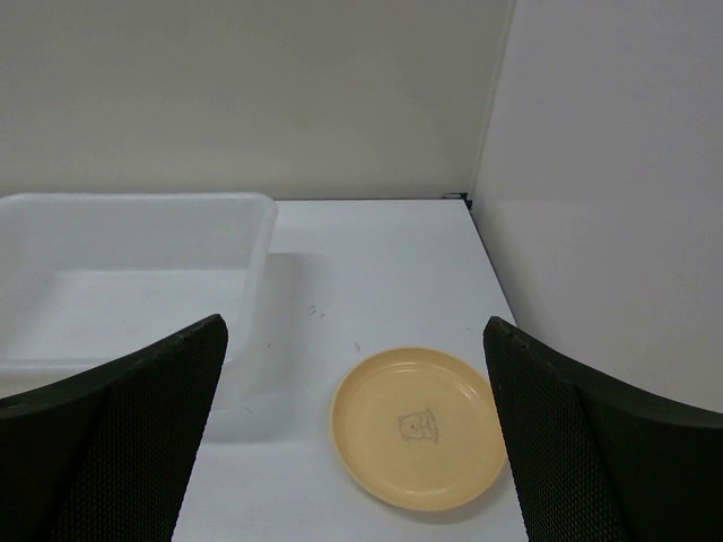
The distance between the camera and point (529, 496) comes out to 10.6 cm.
Measured from the camera, point (446, 204) is 85.7 cm away.
The estimated distance from point (401, 124) to point (11, 150) is 69.4 cm.
Measured from the camera, point (401, 124) is 80.2 cm away.
Looking through the camera, point (19, 204) is about 61.3 cm away.
When point (389, 376) and point (11, 150) are compared by distance to the camera, the closer is point (389, 376).
